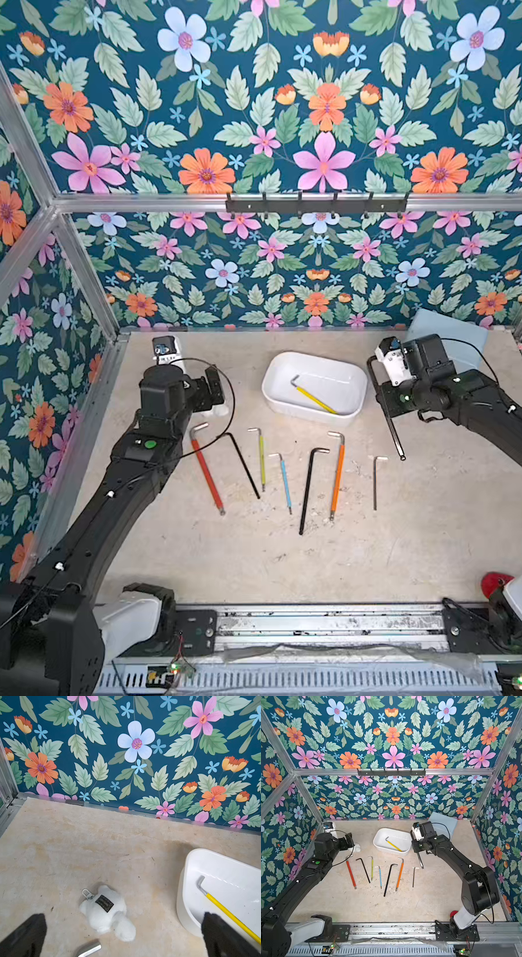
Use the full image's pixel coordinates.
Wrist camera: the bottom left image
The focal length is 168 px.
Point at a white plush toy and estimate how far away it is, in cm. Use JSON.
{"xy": [108, 914], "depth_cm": 28.2}
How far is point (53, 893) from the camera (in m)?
0.330
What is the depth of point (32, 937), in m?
0.078
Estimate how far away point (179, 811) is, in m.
0.523
